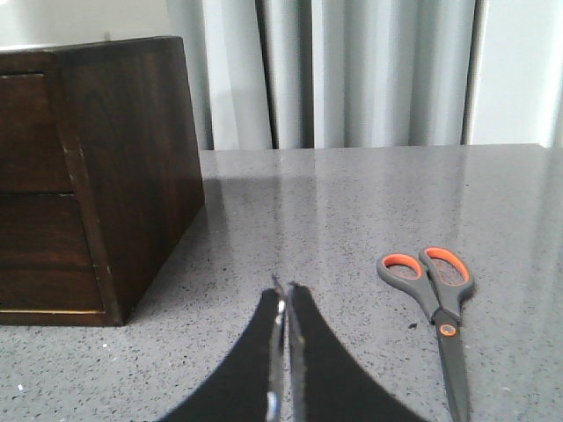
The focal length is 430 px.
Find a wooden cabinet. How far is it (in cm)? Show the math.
Location: (133, 167)
Opposite edges: (102, 42), (102, 325)
Size in pixels = 325 − 42 = 283 px
True size ≈ 21.2 cm
Depth = focal length × true size ÷ size in pixels = 430 × 21.2 ÷ 283 = 32.2 cm
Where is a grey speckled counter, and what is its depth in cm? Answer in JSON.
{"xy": [352, 211], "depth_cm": 51.6}
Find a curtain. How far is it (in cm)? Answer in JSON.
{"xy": [352, 70], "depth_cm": 72.6}
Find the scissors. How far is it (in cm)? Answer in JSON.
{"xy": [438, 317], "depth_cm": 31.9}
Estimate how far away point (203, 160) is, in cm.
73.3
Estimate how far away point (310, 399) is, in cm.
6.7
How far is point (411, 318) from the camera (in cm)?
33.1
